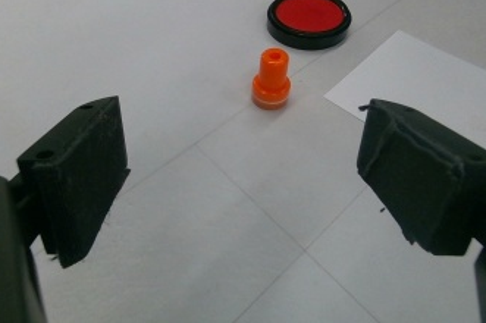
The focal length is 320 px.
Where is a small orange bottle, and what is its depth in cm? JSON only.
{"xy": [272, 82], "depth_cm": 20.6}
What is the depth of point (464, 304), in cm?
14.7
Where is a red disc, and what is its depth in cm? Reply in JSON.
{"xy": [307, 12], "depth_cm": 26.5}
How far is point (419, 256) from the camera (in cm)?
16.0
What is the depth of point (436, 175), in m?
0.074
